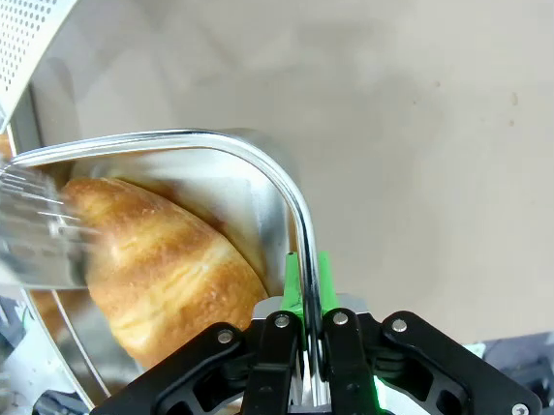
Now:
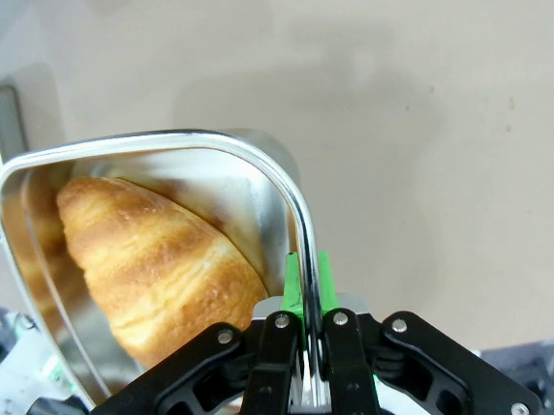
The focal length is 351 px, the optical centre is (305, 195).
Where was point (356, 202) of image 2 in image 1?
[365, 194]
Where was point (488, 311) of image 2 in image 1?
[492, 302]
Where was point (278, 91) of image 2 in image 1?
[291, 86]
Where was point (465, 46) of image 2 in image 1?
[469, 45]
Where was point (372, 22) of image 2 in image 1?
[380, 22]
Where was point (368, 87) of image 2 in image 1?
[377, 83]
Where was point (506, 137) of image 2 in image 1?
[508, 132]
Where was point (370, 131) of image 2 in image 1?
[378, 125]
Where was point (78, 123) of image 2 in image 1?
[95, 116]
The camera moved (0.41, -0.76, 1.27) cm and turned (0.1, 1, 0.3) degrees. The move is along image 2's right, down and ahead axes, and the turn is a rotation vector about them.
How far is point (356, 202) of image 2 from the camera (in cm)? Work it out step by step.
Same point in image 1: (365, 194)
Lens distortion: small
With the camera's turn undone = (365, 194) rotated by (-0.1, -1, -0.3) degrees = (359, 194)
Disparity in y = 194 - 202 = -8 px, too small to triangulate
Depth by eye ≈ 31.3 cm
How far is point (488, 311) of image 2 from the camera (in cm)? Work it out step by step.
Same point in image 1: (492, 302)
Lens distortion: too large to triangulate
Depth by eye ≈ 34.8 cm
